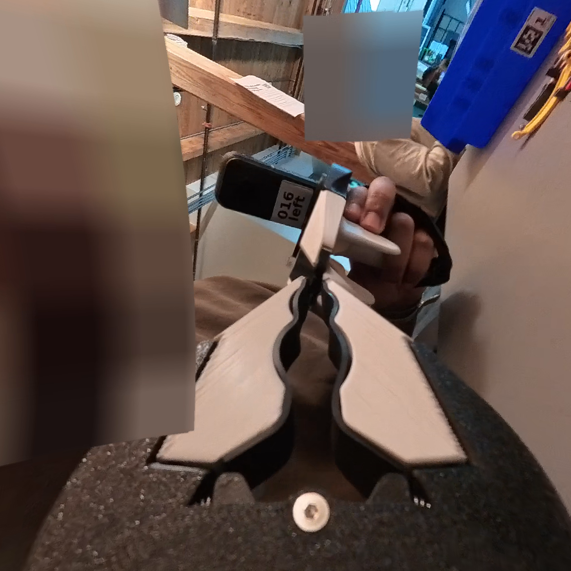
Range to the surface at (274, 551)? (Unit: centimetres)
4.5cm.
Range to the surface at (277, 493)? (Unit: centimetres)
19.5cm.
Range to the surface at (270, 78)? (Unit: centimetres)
491.1cm.
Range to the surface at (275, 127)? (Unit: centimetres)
193.1cm.
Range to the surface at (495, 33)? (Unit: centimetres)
39.3cm.
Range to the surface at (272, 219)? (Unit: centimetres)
29.3cm.
